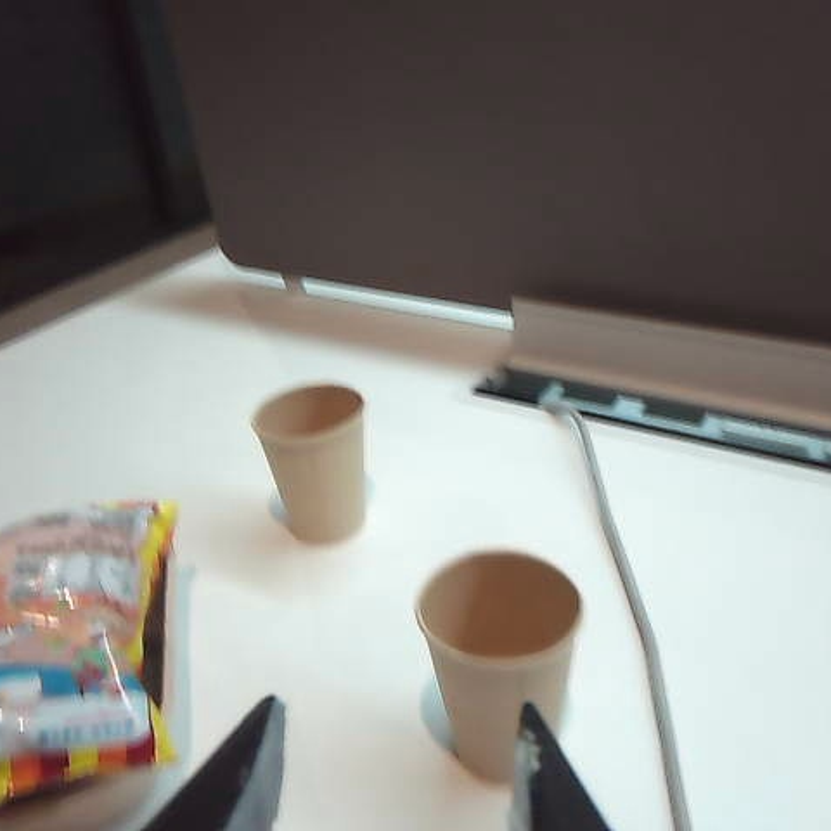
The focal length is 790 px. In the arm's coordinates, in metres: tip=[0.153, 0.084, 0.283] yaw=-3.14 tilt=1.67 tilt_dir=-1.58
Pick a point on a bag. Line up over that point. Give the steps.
Bag: pixel (28, 648)
Where the gripper would land: below the picture
Gap right in the picture ≈ -0.201 m
Gap up in the picture ≈ 0.191 m
Picture right, in the arm's axes = (cos(yaw), sin(yaw)) = (cos(-3.14), sin(-3.14)) = (-1.000, -0.002)
Picture up, in the arm's axes = (-sin(yaw), cos(yaw)) = (0.002, -1.000)
Move = gap right × picture right + gap up × picture up = -0.201 × (-1.000, -0.002) + 0.191 × (0.002, -1.000) = (0.201, -0.191) m
Goal = tip + move = (0.153, 0.084) + (0.201, -0.191) = (0.354, -0.107) m
Length of the move = √(0.201² + (-0.191)²) = 0.277 m
Lined up before moving (within 0.02 m)? 0.277 ≥ 0.02, so no
